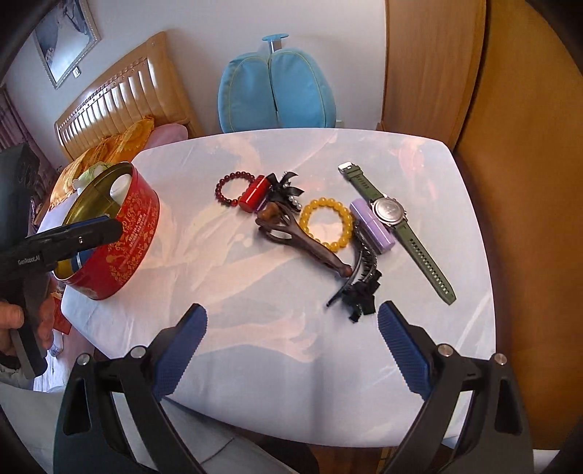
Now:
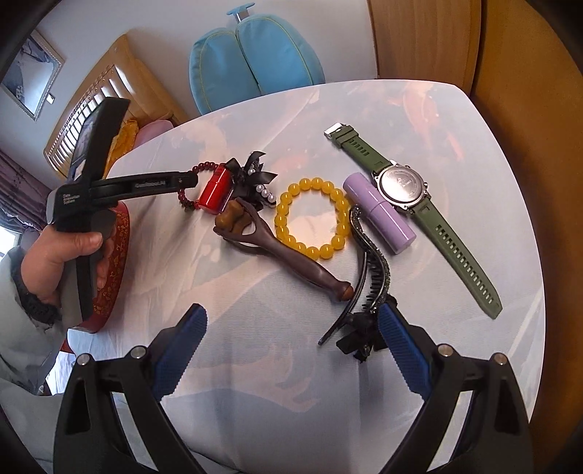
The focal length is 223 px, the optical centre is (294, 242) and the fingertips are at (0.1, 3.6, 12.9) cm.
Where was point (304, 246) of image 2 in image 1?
[319, 241]
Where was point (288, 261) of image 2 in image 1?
[311, 247]
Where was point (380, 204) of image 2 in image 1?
[373, 220]
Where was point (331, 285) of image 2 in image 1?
[339, 266]
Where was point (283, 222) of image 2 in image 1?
[306, 224]
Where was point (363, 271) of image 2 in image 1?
[359, 260]
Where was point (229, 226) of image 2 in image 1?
[268, 219]
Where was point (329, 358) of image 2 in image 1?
[332, 319]
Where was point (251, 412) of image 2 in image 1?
[264, 364]
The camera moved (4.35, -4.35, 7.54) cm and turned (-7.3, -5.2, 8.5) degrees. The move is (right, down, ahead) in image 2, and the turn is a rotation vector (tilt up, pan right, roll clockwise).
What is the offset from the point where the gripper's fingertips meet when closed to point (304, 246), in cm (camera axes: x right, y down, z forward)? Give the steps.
Match in image 1: (319, 241)
Lens distortion: small
Without the rotation = (319, 241) rotated by (7.3, 5.2, -8.5) degrees = (337, 207)
Disparity in y = 207 - 246 = -39 px
Pixels from centre = 207 - 242 = -35 px
Depth = (focal length * move down - pixels from centre * move ahead) / disparity = (223 * (-4.35) - (-35) * 7.54) / (-39) = (-970.05 - (-263.9)) / (-39) = -706.15 / (-39) = 18.1 cm
Right of the camera = (x - centre x) * depth / focal length = (304 - 294) * 18.1 / 223 = 0.8 cm
Down from the camera = (y - centre y) * depth / focal length = (246 - 242) * 18.1 / 223 = 0.3 cm
From the fingertips = (right, down, depth) - fingertips = (0.8, 0.3, 18.1) - (0.1, 3.6, 12.9) = (0.7, -3.3, 5.2) cm
Between the fingers? no
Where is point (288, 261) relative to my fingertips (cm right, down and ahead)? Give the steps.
Match in image 1: (311, 247)
Lens distortion: small
Without the rotation = (311, 247) rotated by (7.3, 5.2, -8.5) degrees = (330, 214)
Disparity in y = 214 - 261 = -47 px
Pixels from centre = 214 - 242 = -28 px
Depth = (focal length * move down - pixels from centre * move ahead) / disparity = (223 * (-4.35) - (-28) * 7.54) / (-47) = (-970.05 - (-211.12)) / (-47) = -758.93 / (-47) = 16.1 cm
Right of the camera = (x - centre x) * depth / focal length = (288 - 294) * 16.1 / 223 = -0.4 cm
Down from the camera = (y - centre y) * depth / focal length = (261 - 242) * 16.1 / 223 = 1.4 cm
From the fingertips = (right, down, depth) - fingertips = (-0.4, 1.4, 16.1) - (0.1, 3.6, 12.9) = (-0.5, -2.2, 3.2) cm
Between the fingers? no
